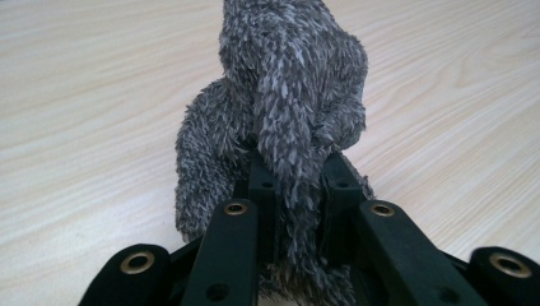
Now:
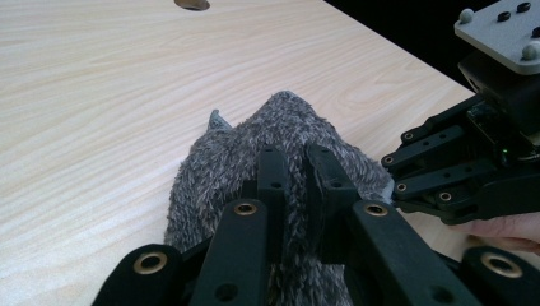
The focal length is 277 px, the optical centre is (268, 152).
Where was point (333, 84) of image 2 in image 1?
[474, 39]
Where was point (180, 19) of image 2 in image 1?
out of view
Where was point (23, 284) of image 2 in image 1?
hidden
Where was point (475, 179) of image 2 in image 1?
moved
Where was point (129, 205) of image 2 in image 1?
hidden
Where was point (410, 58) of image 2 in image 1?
out of view
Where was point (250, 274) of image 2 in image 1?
on the gripper
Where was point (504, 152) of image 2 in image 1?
moved
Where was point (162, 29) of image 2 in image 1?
out of view
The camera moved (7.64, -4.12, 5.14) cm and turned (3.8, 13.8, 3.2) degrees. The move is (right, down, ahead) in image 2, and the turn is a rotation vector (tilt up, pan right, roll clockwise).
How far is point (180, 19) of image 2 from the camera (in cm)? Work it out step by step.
Match in image 1: out of view, so can't triangulate
Estimated depth ≈ 35.6 cm
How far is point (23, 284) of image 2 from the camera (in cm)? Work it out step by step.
Match in image 1: hidden, so can't triangulate
Estimated depth ≈ 14.5 cm
